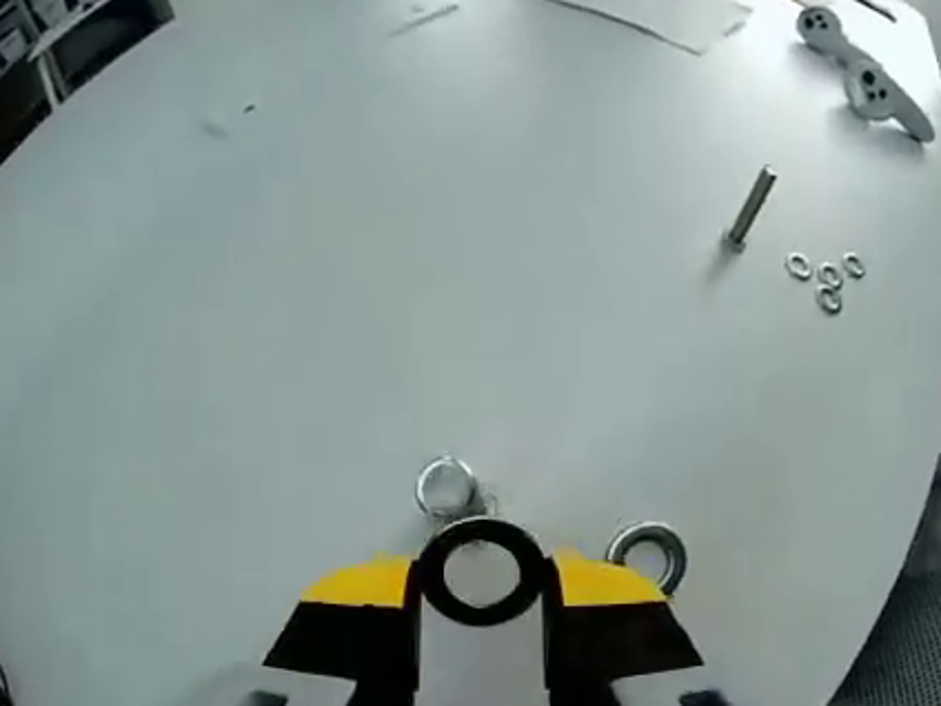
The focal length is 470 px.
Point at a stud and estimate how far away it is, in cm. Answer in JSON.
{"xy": [447, 487], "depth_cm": 13.7}
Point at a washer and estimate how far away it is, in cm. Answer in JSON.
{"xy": [482, 571], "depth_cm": 18.4}
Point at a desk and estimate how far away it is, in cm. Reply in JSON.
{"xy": [289, 258], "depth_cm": 26.7}
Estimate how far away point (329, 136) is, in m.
0.320
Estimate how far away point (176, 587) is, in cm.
18.4
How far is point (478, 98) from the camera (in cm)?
32.5
